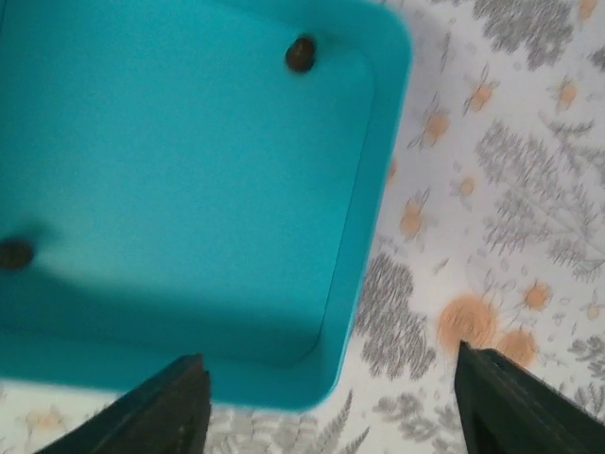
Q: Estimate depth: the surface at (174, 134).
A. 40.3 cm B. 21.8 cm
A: B
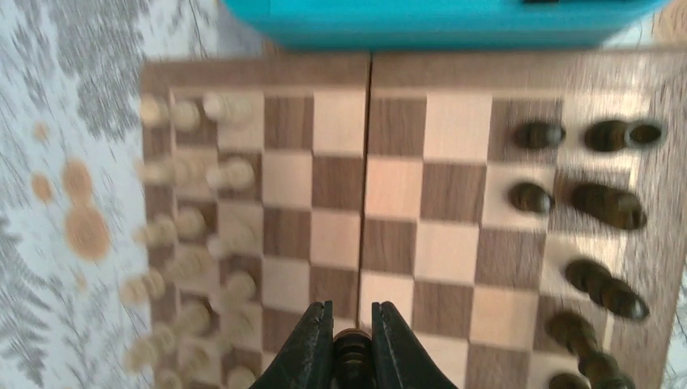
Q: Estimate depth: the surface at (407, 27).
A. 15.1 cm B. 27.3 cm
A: A
